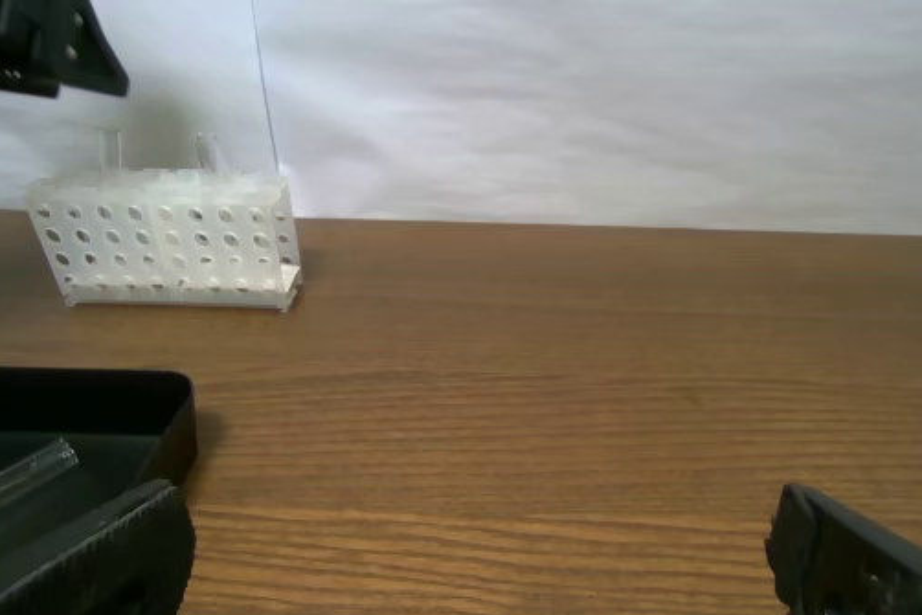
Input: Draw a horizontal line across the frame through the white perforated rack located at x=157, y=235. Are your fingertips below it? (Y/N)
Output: Y
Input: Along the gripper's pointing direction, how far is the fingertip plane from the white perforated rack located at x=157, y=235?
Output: 32.1 cm
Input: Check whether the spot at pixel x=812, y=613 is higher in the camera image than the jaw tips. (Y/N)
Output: N
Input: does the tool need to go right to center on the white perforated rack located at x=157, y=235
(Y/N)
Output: N
